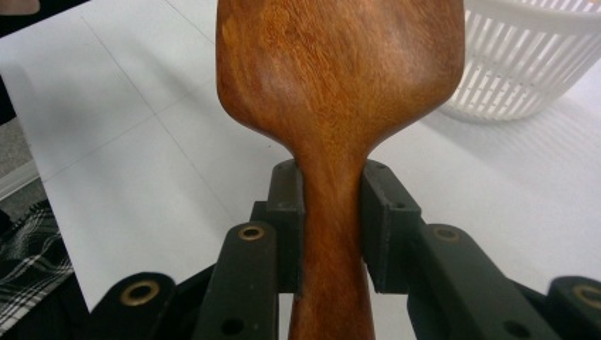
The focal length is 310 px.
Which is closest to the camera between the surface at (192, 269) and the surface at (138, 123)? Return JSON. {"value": "surface at (192, 269)"}
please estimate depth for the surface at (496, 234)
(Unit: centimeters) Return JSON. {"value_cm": 19.8}
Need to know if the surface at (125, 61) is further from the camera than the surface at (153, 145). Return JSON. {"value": true}
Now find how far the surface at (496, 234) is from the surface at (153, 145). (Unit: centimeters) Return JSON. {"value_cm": 27.2}
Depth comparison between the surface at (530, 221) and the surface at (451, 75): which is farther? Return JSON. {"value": "surface at (530, 221)"}
